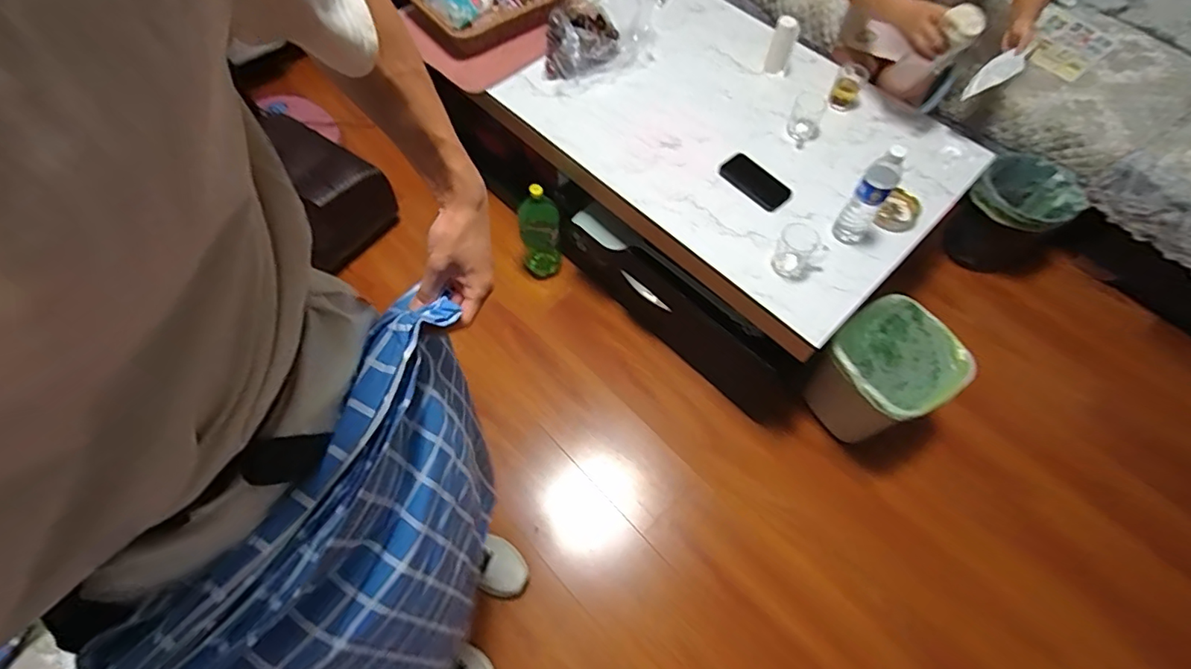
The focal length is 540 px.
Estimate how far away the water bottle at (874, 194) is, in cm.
106.6
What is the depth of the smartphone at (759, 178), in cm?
119.3
